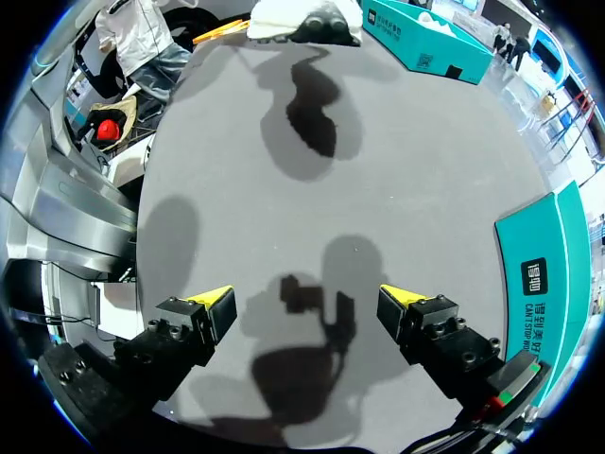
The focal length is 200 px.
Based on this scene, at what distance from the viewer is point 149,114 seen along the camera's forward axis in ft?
4.646

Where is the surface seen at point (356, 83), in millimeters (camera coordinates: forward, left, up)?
(331, -101, 271)

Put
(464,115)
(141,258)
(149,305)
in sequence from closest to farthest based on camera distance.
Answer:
(149,305)
(141,258)
(464,115)

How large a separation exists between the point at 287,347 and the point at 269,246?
0.130 metres

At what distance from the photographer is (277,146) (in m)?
0.289

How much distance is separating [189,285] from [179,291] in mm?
23

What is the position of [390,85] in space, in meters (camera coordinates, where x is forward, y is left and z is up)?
(0.328, -0.177, 0.278)

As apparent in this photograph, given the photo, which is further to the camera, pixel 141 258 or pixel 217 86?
pixel 217 86

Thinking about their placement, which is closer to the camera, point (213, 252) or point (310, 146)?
point (213, 252)

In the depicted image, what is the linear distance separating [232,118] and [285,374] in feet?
1.348

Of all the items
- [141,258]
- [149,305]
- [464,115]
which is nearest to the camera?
[149,305]

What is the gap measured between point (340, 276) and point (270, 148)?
209 millimetres

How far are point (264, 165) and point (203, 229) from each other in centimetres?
12.7

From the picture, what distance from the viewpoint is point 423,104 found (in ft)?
1.018

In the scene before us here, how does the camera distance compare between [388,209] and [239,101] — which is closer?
[388,209]

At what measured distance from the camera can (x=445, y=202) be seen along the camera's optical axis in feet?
0.813

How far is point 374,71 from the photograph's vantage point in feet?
1.135

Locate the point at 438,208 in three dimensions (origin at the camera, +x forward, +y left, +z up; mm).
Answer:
(246, -190, 13)

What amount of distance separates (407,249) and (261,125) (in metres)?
0.293

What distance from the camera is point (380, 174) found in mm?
266

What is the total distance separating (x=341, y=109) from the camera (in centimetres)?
30.8

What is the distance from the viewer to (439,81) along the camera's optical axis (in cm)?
33.9

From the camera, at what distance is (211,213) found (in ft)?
0.861
